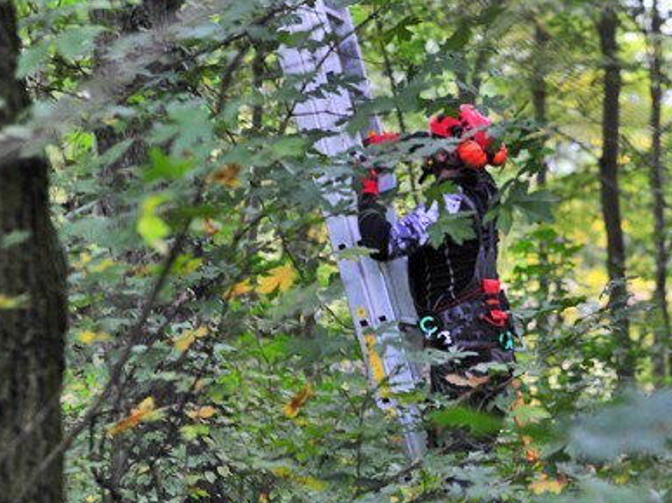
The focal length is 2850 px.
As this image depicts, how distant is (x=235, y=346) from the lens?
10.8 metres

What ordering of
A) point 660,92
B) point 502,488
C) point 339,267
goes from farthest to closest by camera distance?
1. point 660,92
2. point 339,267
3. point 502,488

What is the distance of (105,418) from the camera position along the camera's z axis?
10.8m

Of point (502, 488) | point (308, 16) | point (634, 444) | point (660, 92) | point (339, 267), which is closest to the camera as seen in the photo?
point (634, 444)

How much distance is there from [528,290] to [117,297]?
14796 mm

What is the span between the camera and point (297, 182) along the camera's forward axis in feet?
25.4

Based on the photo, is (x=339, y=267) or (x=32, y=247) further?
(x=339, y=267)

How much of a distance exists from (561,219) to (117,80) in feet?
90.9

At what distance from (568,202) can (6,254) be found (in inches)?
1165

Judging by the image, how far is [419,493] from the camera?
832 centimetres

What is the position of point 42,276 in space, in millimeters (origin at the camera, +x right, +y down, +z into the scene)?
(-638, 55, 6221)

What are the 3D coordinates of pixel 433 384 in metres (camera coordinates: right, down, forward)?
(0.40, 0.55, 11.87)

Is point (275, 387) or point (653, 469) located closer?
point (653, 469)

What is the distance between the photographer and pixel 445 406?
934 cm

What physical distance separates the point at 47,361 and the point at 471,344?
6297mm

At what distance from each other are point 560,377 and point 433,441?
6580 mm

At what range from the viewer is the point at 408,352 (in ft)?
28.5

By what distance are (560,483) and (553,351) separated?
86.9 inches

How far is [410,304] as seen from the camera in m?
13.5

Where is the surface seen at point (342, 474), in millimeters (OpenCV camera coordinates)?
(21, 691, 8837)

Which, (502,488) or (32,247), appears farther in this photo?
(502,488)

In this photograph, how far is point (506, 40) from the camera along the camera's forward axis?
28.3 metres

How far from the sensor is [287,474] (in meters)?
8.81
